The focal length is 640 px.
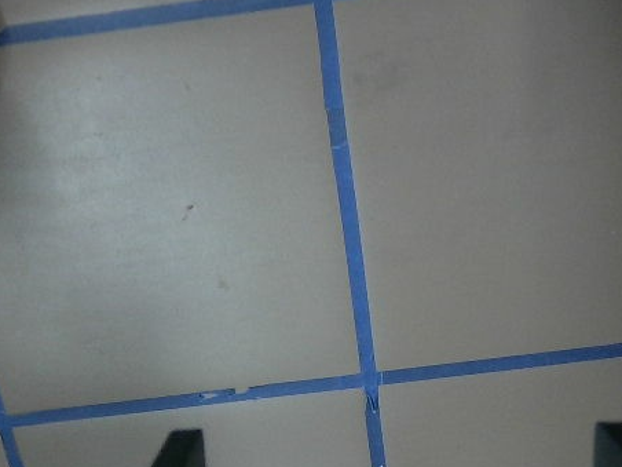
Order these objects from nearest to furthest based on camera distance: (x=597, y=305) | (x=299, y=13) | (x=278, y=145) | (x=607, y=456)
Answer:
(x=607, y=456) → (x=299, y=13) → (x=278, y=145) → (x=597, y=305)

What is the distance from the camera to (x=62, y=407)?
43.5 centimetres

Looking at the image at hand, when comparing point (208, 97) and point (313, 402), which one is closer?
point (208, 97)

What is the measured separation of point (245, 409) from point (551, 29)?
300 mm

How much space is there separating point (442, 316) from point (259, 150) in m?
0.153

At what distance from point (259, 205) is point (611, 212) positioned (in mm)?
211

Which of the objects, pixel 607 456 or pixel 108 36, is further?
pixel 108 36

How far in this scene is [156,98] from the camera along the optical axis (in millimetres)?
363

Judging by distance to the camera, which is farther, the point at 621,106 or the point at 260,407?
the point at 260,407

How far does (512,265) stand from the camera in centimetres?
38.8

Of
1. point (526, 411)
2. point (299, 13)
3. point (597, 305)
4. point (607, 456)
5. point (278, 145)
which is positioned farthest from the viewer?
point (526, 411)

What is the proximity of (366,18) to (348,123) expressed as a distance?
5.8 cm

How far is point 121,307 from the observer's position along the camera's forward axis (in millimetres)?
408

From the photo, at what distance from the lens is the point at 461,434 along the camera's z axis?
430mm

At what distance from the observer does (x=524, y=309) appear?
0.397 metres

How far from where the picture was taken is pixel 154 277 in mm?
400

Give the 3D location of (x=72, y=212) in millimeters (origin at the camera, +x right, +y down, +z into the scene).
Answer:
(-141, -12, 388)

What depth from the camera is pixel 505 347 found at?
0.407 m

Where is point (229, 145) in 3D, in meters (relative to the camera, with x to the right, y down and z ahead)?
(-0.047, -0.051, 0.370)

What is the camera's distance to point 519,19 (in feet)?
1.111

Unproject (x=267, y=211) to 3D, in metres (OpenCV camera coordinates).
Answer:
(-0.026, -0.013, 0.382)

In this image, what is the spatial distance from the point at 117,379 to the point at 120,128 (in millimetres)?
165

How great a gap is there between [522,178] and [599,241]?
0.064 meters
